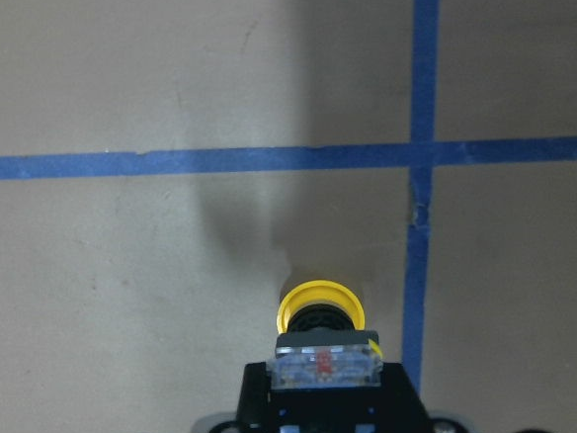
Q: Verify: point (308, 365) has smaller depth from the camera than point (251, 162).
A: Yes
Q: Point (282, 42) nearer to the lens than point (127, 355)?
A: Yes
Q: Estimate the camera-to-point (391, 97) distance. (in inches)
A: 7.5
